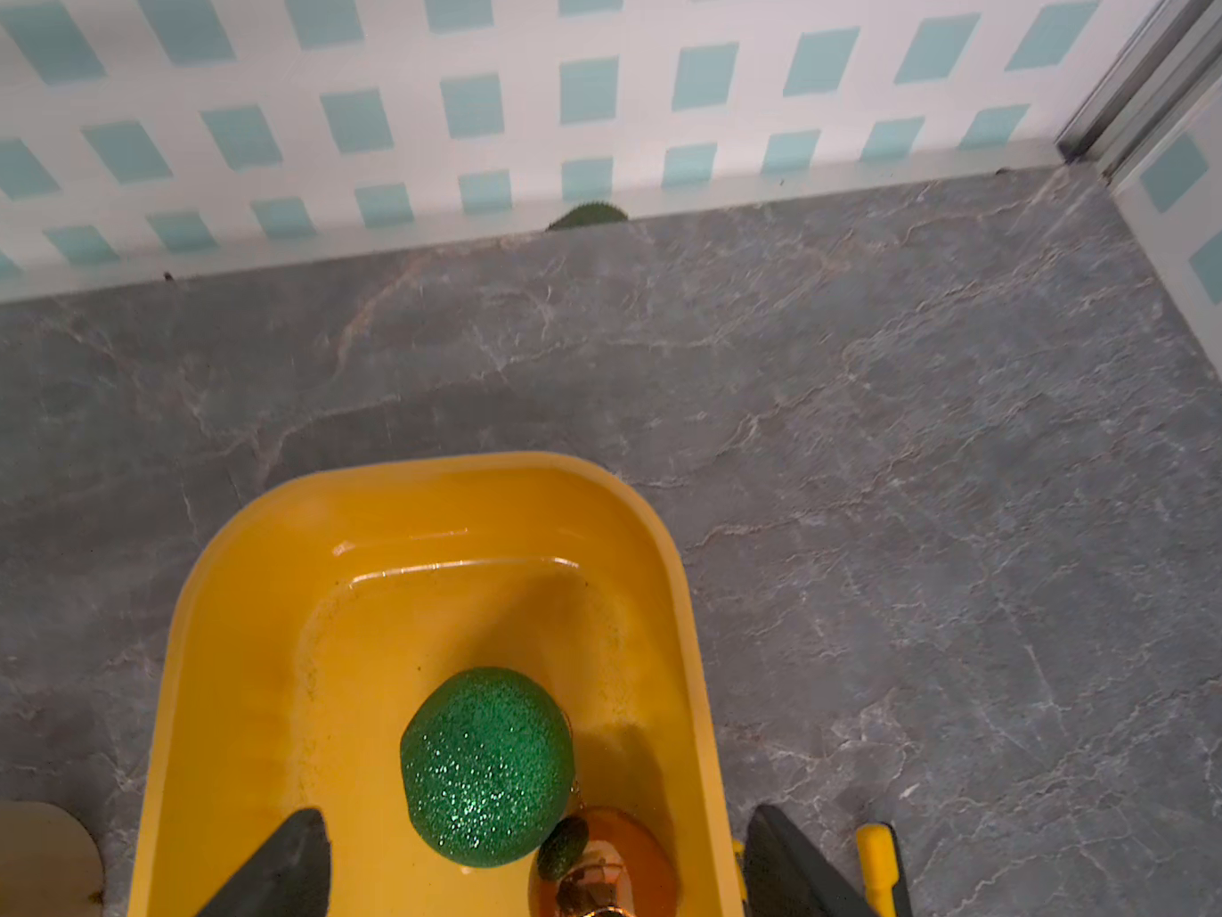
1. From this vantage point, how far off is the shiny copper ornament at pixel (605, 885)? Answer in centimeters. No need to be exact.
About 18 cm from the camera.
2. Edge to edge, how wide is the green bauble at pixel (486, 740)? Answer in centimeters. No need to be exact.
About 5 cm.
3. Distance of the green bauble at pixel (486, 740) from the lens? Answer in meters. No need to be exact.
Somewhere near 0.19 m.
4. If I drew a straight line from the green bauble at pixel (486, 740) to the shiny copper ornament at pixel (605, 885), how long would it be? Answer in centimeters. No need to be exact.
Best guess: 5 cm.
